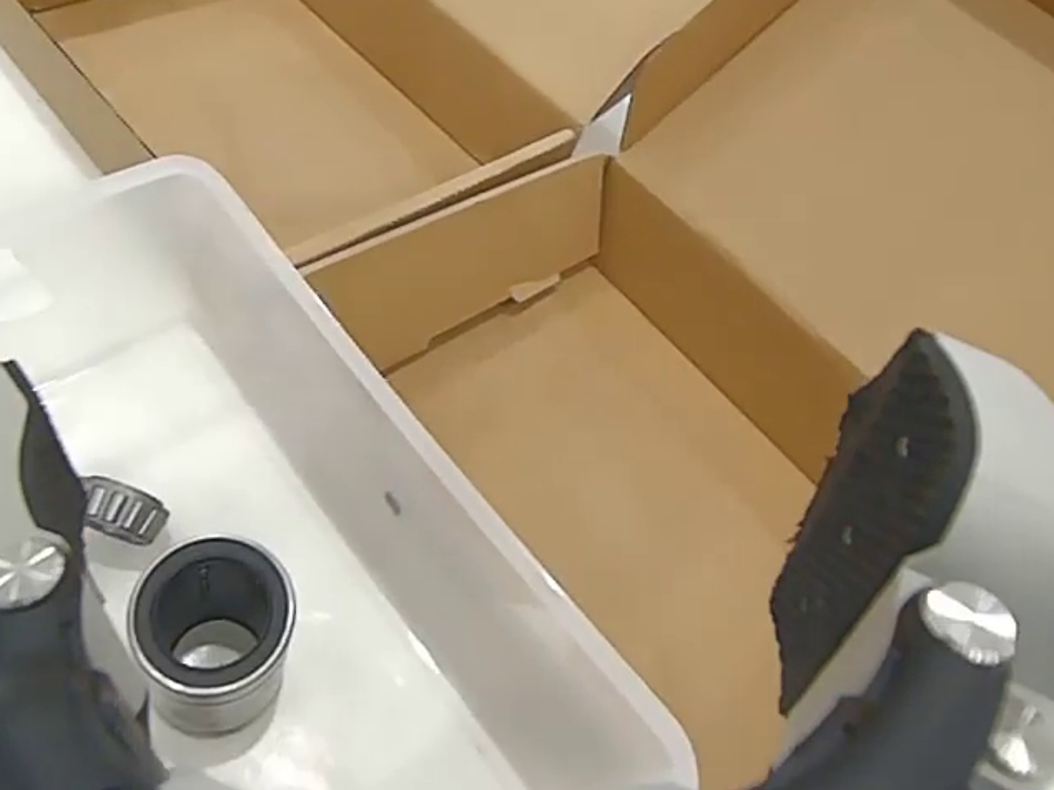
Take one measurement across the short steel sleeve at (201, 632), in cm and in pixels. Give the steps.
Actual size ≈ 5.0 cm
Endpoints: (130, 614), (285, 655)
Size in the image = √((285 - 130)² + (655 - 614)²) = 160 px
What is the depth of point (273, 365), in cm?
34.0
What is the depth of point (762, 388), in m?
0.40
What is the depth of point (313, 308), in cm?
29.4
